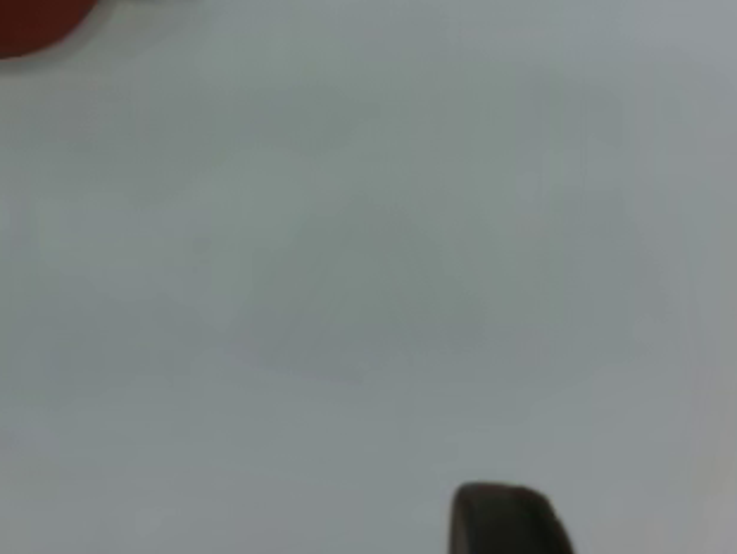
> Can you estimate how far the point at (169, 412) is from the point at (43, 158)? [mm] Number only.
113
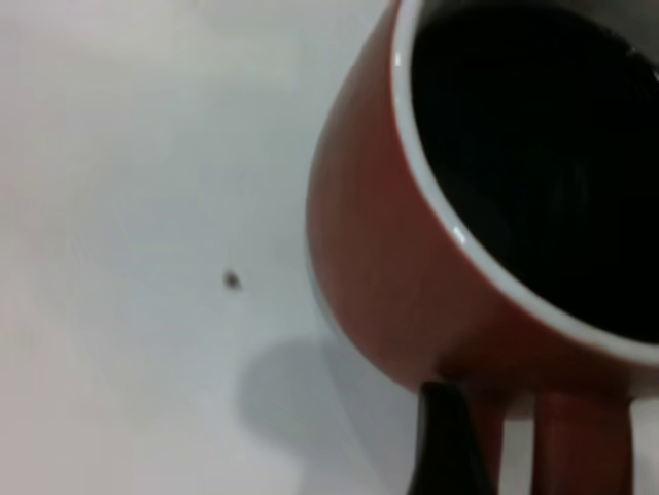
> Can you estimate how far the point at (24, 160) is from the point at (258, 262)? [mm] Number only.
72
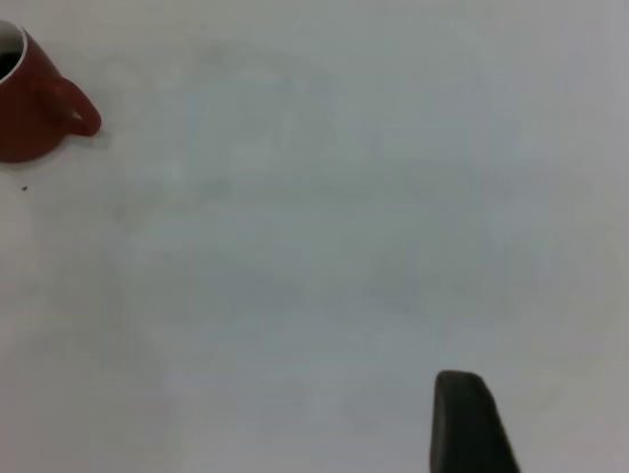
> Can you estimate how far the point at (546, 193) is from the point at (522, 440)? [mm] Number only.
190
